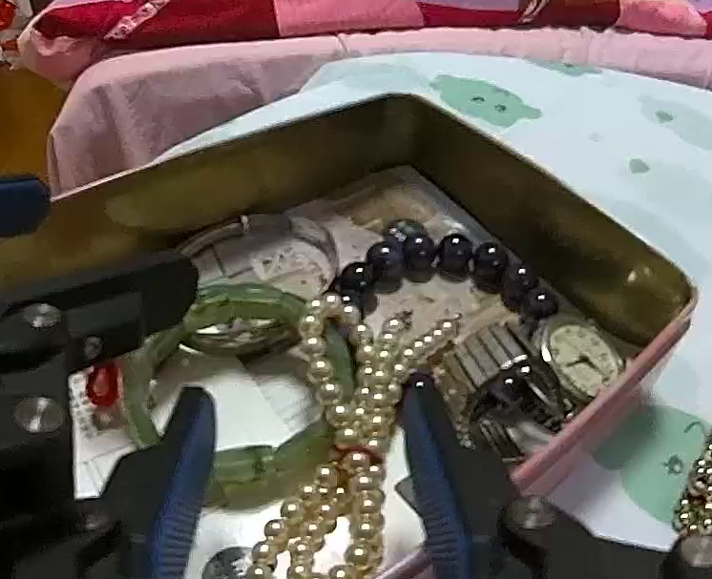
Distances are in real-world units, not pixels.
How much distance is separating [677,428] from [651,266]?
0.056m

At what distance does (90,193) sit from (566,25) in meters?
0.854

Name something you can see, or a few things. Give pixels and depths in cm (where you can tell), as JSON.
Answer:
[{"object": "pearl strand", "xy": [339, 464]}, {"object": "wristwatch", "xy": [582, 354], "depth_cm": 17.3}]

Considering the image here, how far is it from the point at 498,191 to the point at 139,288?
0.147m

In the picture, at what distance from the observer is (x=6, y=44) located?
2.113 metres

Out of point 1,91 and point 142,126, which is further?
point 1,91

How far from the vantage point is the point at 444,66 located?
34.3 centimetres

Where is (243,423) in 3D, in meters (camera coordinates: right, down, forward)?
(-0.033, 0.041, 0.170)

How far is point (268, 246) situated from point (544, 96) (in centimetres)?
19.8

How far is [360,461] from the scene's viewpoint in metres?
0.147

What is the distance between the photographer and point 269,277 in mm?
215

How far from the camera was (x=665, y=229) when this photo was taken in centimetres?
24.2

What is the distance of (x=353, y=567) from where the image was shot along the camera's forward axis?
0.136 m

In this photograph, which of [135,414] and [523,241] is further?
[523,241]

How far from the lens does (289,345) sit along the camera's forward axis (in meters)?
0.193

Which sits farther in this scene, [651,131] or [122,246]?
[651,131]

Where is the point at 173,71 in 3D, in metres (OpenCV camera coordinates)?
(-0.245, -0.297, 0.728)

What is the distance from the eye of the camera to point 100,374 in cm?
16.3
